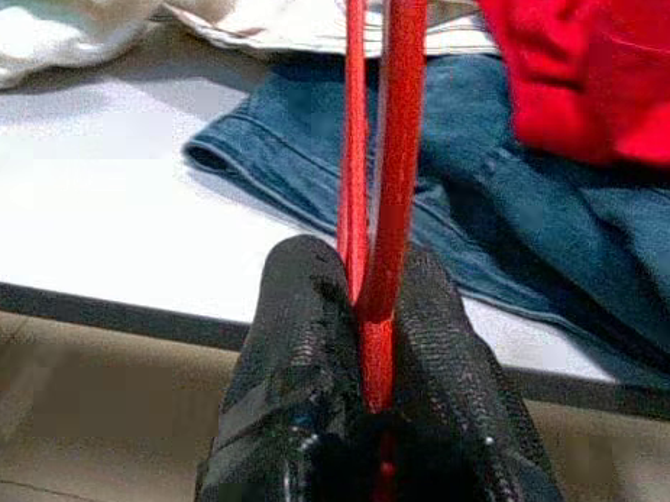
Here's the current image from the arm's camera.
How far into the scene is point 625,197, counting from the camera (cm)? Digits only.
19.8
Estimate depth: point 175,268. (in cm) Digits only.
22.6
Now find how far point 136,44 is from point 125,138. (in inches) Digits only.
5.1
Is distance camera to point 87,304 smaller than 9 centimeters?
No
